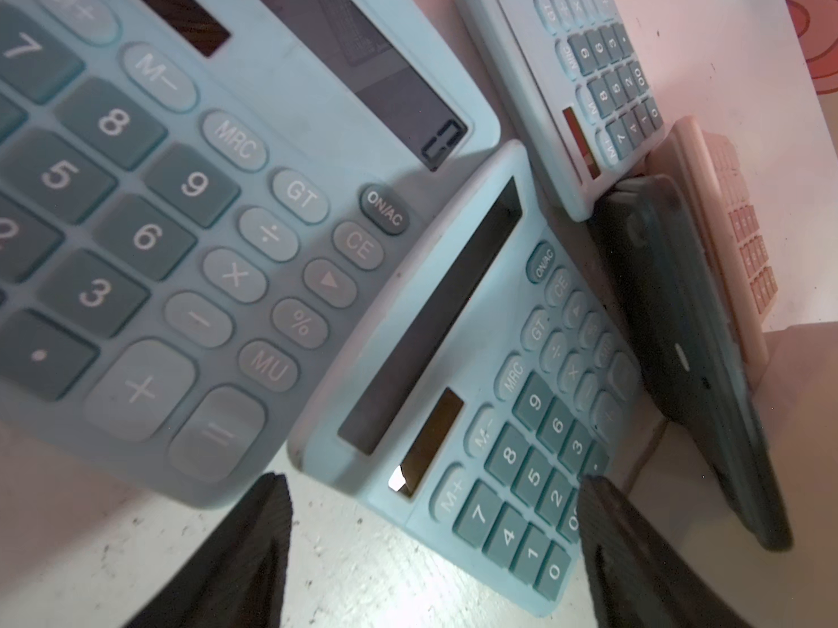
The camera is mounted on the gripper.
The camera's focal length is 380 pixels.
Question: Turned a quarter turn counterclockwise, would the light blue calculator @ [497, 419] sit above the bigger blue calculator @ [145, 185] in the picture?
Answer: yes

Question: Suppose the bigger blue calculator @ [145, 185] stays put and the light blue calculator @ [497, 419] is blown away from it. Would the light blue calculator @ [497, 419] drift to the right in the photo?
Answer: yes

